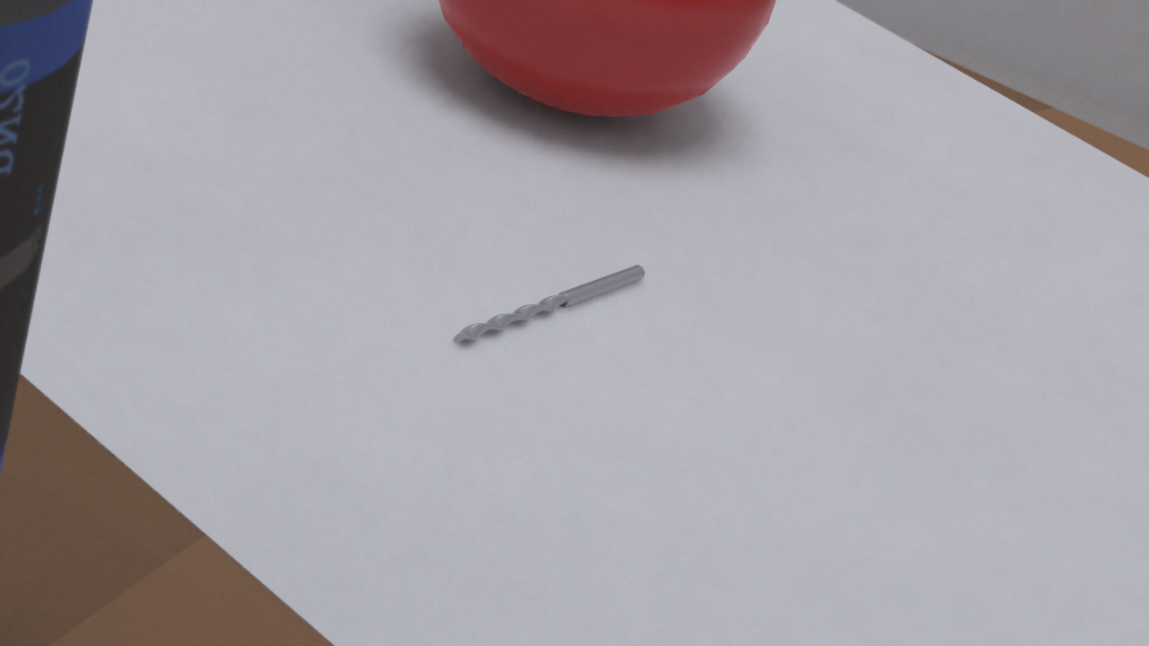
Q: Can you tell how far the spot at pixel (559, 90) is from the camera?
A: About 51.6 centimetres.
Q: what is distance between the spot at pixel (648, 28) and the spot at pixel (48, 152)
A: About 26.8 centimetres.
Q: Check which of the spot at pixel (48, 152) and the spot at pixel (740, 51) is farther from the camera.
A: The spot at pixel (740, 51).
